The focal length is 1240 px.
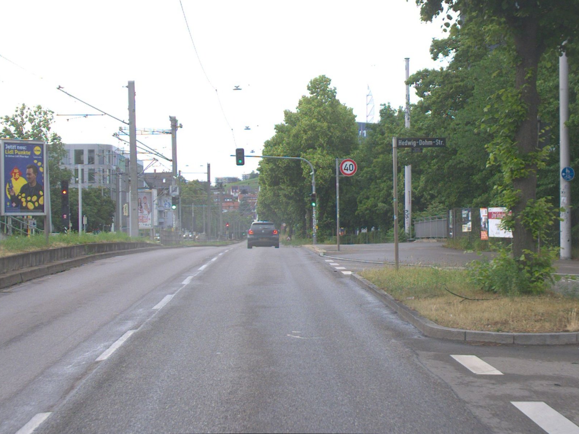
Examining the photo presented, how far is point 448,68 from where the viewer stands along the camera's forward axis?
50.2 meters

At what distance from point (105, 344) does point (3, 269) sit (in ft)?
36.4

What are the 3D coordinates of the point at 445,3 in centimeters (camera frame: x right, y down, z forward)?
(222, -301, 1767)

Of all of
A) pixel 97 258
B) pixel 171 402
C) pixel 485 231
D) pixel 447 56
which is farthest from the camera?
pixel 447 56

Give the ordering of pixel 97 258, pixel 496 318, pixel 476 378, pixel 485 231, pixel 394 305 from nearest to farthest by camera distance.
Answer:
pixel 476 378
pixel 496 318
pixel 394 305
pixel 97 258
pixel 485 231

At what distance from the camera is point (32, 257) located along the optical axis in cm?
2659

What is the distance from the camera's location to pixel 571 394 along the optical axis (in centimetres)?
968

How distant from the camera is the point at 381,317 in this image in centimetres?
1621

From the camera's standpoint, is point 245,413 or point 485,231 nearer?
point 245,413

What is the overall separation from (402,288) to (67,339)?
7.58 metres

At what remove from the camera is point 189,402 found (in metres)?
9.45

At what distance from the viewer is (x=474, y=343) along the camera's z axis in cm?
1321

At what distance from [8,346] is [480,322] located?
5227mm

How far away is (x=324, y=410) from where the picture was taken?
8.78 metres

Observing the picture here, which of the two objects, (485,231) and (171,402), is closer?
(171,402)

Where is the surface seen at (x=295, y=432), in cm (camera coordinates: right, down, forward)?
(4, 140, 811)

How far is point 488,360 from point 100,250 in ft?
83.5

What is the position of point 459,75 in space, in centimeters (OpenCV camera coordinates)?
(634, -525, 4647)

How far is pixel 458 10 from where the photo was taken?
17.0 m

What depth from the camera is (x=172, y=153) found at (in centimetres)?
7789

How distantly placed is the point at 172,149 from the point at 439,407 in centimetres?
6865

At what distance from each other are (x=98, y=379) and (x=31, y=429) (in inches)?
85.5

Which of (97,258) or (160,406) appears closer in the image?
(160,406)
